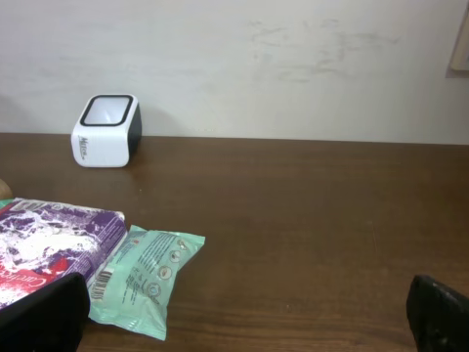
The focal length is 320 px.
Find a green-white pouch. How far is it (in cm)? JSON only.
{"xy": [131, 287], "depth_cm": 25.6}
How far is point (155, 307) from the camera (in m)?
0.25
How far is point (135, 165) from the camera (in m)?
0.53
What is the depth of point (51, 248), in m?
0.27
